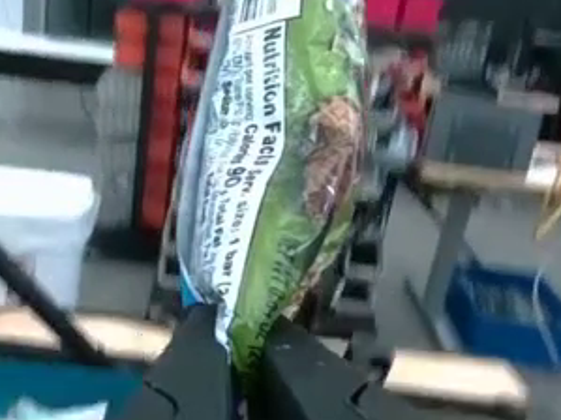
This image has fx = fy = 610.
Say which is more distant from the camera: pixel <554, 87> or the green bar located at <286, 111>.
Pixel <554, 87>.
Which is at a greater distance from the camera, pixel <393, 312> or pixel <398, 119>?
Pixel <393, 312>.
What depth would a depth sensor at the camera report for pixel <503, 329>?
Approx. 2.62 m.
Measure the green bar located at <286, 111> to pixel <398, 119>, straight line.
Approx. 2.21 m.
How far away does pixel <477, 117> sit from the point where this was shot?
Approx. 2.25 m.
If you measured from the camera, would pixel <107, 150> or pixel <79, 94> be closer?
Pixel <107, 150>.
